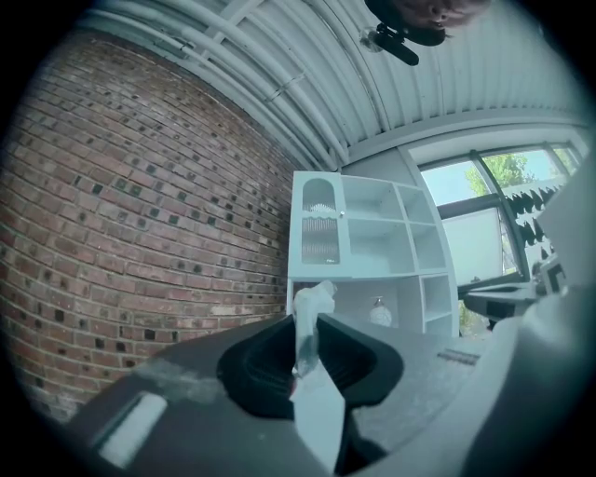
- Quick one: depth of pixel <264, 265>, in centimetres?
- 81.4 centimetres
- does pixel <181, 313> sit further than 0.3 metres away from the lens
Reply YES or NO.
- YES
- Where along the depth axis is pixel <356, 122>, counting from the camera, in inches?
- 47.7 inches
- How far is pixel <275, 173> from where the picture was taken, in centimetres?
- 103.1 centimetres
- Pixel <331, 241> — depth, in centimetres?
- 66.3 centimetres
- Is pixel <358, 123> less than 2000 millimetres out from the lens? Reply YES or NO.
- YES
